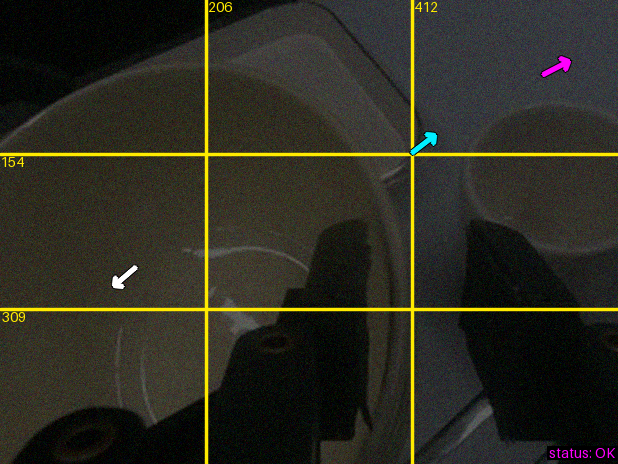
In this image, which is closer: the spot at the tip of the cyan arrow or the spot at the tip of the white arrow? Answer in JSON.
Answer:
{"estimate": "spot at the tip of the white arrow"}
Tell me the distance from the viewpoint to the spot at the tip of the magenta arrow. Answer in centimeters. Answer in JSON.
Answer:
{"estimate_cm": 26.6}
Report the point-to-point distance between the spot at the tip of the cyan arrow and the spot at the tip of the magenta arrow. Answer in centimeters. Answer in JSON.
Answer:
{"estimate_cm": 9.3}
